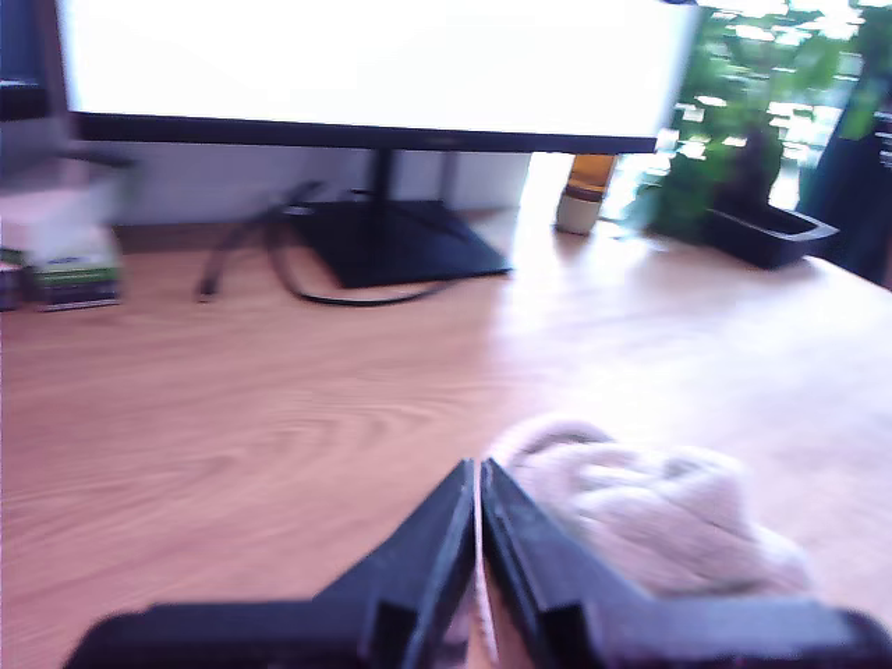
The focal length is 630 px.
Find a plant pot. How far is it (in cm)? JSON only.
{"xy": [767, 236], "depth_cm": 71.4}
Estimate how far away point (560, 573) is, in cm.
8.5
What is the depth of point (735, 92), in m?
0.701
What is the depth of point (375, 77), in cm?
49.6
